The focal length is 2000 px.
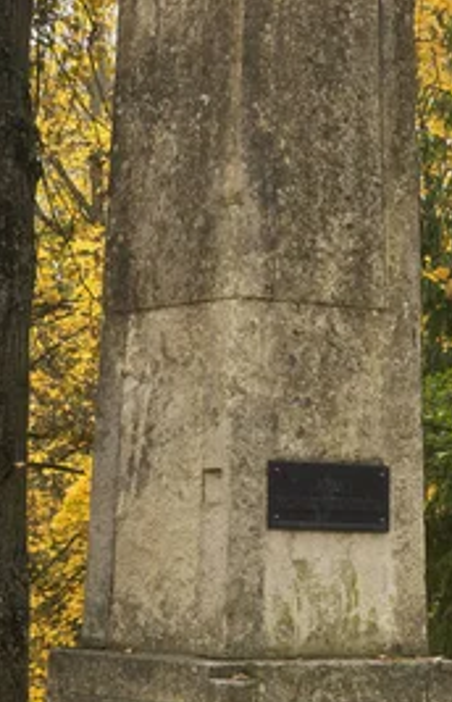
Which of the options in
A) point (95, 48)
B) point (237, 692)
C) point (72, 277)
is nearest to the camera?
point (237, 692)

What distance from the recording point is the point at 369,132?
6.85m

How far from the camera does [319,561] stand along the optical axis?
6.55 m

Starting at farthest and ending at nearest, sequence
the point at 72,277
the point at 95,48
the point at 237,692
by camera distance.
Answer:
the point at 72,277 > the point at 95,48 > the point at 237,692

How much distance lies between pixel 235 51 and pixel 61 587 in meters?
11.8

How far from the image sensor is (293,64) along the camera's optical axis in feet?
22.0

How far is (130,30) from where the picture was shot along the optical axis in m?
7.20

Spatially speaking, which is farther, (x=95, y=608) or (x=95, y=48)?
(x=95, y=48)

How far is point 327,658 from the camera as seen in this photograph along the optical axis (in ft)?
21.4

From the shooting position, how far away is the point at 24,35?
9.60 metres

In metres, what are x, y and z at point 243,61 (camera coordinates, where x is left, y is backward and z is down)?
(-0.06, -6.60, -0.95)

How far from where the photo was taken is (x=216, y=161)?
21.8 feet

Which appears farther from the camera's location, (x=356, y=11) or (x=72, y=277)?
(x=72, y=277)

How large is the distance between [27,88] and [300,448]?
11.8ft

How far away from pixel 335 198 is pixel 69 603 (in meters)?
11.9

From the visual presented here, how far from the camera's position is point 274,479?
21.1ft

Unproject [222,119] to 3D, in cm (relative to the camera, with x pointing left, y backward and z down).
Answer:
(1, -664, -77)

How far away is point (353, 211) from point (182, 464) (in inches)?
40.8

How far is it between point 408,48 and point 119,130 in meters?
1.07

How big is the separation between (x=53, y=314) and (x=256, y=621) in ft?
32.1

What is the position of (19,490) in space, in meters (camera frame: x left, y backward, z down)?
(0.96, -9.35, 0.65)

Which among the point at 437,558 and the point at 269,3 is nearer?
the point at 269,3

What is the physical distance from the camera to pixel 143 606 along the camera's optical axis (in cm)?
674
